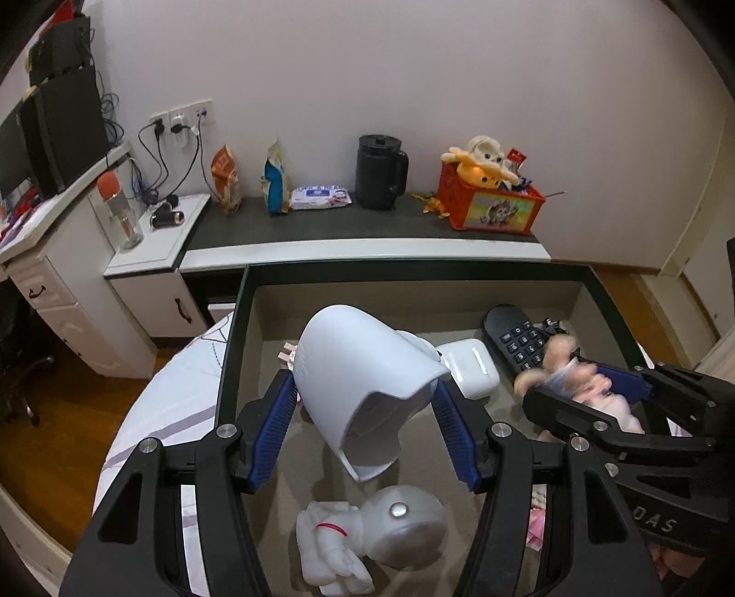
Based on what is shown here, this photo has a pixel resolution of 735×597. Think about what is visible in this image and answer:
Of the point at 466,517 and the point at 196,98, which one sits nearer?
the point at 466,517

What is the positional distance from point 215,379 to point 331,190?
33.34 inches

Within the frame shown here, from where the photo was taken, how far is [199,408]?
0.158m

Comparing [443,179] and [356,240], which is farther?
[443,179]

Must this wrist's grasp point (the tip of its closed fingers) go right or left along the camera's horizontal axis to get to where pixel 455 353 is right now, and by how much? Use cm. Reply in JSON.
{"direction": "right", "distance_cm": 6.1}

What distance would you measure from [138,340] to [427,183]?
1.236m

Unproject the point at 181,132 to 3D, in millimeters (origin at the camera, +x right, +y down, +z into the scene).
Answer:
(-591, -560, 668)

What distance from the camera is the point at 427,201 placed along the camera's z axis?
0.952 metres

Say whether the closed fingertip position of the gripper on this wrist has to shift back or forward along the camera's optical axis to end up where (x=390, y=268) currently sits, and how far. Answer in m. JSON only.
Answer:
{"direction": "forward", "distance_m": 0.050}

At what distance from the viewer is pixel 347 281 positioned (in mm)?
182

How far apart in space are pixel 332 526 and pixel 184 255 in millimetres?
835

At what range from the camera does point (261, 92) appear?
0.653 m

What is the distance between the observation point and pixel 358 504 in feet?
0.419

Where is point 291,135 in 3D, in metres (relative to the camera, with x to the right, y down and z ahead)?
(-0.222, -0.539, 0.784)

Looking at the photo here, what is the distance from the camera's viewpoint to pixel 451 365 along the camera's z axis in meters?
0.167

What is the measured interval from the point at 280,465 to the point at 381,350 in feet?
0.353

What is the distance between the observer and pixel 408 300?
0.195 m

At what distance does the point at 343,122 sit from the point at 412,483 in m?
0.934

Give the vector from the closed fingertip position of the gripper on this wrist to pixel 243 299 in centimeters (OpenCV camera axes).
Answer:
(-6.7, -3.6, 2.4)

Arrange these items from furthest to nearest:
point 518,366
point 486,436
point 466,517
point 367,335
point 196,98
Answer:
1. point 196,98
2. point 518,366
3. point 466,517
4. point 367,335
5. point 486,436

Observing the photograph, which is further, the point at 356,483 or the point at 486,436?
the point at 356,483

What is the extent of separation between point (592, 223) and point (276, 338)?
1747 mm

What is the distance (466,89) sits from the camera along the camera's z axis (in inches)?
27.40

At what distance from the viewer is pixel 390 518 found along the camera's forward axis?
0.091 m

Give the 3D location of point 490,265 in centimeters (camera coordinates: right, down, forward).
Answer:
(9.3, -2.6, 18.5)

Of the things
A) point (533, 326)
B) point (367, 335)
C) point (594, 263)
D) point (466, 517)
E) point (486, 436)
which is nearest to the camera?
point (486, 436)

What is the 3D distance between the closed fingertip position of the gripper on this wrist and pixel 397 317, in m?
0.080
